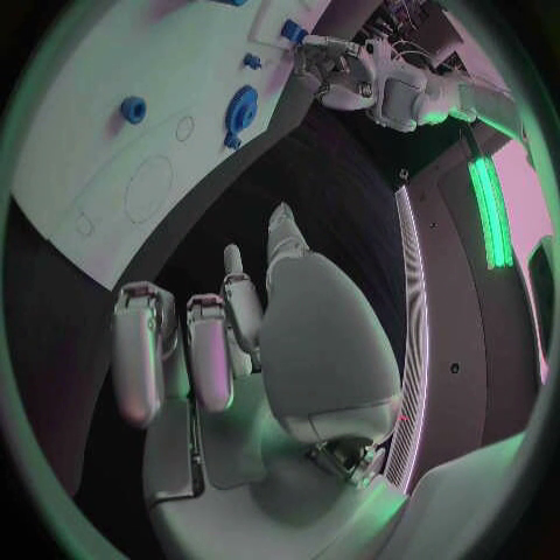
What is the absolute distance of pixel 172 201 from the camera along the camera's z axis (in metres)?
0.173

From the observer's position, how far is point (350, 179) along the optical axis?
129.0 centimetres

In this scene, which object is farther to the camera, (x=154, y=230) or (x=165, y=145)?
(x=154, y=230)

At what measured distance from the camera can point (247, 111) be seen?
16.5 cm

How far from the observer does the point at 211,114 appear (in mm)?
137

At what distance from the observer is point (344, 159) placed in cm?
138.9

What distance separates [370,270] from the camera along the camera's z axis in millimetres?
999

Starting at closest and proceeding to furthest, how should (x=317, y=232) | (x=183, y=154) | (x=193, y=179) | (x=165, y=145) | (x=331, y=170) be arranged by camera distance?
(x=165, y=145) < (x=183, y=154) < (x=193, y=179) < (x=317, y=232) < (x=331, y=170)

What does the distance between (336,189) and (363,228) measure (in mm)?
326

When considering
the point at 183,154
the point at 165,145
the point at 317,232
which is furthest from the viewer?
the point at 317,232

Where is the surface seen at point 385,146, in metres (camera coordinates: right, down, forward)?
(1.781, -1.738, 1.822)

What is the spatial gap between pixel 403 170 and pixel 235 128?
10.031ft

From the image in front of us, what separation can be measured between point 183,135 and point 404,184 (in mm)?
3187

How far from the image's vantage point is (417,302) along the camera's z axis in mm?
1078

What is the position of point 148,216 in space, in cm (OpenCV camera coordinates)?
(-14.9, -6.0, 14.2)

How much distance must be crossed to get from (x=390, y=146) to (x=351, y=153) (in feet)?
3.484

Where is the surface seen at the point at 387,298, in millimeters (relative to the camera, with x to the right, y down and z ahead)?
(857, 112, 1018)

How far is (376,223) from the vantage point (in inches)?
49.65

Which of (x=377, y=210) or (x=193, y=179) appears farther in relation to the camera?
(x=377, y=210)

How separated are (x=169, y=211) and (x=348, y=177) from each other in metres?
1.540

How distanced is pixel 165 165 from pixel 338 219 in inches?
41.33

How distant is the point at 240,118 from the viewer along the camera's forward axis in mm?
169

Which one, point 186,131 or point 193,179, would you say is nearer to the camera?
point 186,131
